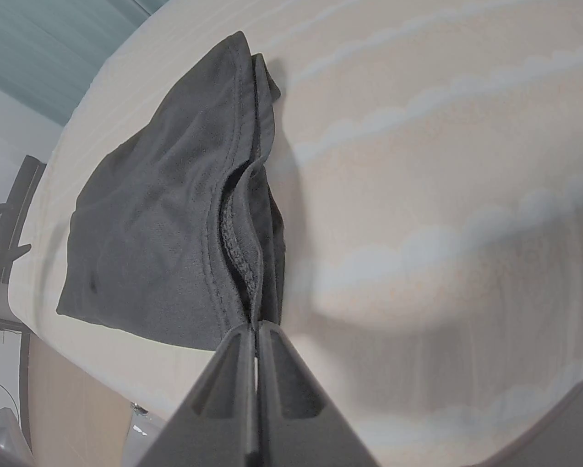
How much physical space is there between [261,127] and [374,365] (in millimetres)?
146

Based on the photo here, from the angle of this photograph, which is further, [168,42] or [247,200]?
[168,42]

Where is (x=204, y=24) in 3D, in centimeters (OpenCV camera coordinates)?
(-14.1, -37.0, 30.6)

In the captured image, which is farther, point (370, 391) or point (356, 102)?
point (356, 102)

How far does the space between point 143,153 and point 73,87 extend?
226.9 cm

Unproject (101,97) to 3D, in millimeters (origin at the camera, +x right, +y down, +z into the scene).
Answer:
(-582, -418, 515)

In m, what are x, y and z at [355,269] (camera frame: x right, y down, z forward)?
(0.030, 0.017, 0.111)

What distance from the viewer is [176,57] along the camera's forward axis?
0.305 meters

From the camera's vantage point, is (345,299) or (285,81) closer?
(345,299)

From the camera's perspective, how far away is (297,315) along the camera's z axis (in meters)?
0.114

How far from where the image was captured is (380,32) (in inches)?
5.62

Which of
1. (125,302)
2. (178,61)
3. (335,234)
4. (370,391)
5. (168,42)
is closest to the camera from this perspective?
(370,391)

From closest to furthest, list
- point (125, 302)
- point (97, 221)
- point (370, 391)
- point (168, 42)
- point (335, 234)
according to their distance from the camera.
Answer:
point (370, 391), point (335, 234), point (125, 302), point (97, 221), point (168, 42)

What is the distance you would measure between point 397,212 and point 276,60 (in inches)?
6.86

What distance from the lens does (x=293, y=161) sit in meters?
0.144

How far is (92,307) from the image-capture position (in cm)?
17.5

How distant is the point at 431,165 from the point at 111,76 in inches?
39.26

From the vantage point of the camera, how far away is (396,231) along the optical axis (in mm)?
107

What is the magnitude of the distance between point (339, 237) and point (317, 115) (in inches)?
3.31

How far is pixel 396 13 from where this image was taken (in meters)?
0.141

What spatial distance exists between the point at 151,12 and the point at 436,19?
1.771 meters

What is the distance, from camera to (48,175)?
57.9 cm

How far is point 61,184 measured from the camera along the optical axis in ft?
1.388
